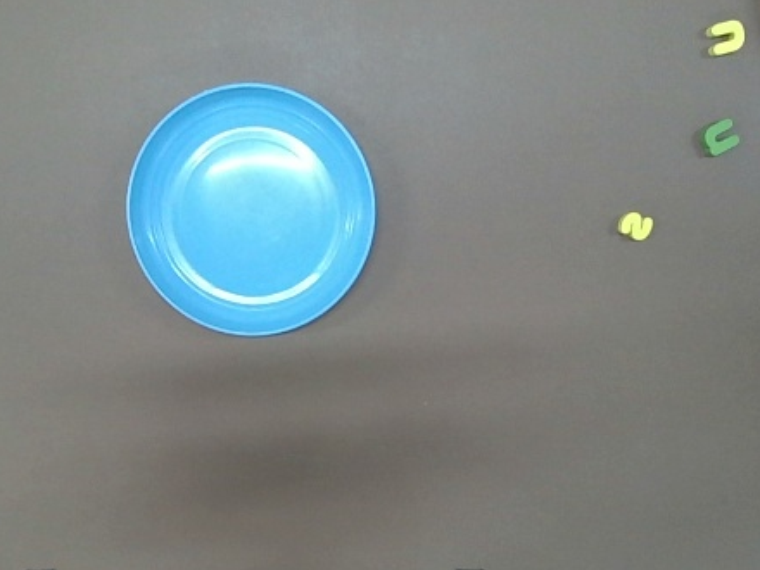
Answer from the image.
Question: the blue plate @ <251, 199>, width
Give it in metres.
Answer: 0.196 m

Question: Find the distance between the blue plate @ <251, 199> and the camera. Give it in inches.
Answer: 21.4 in

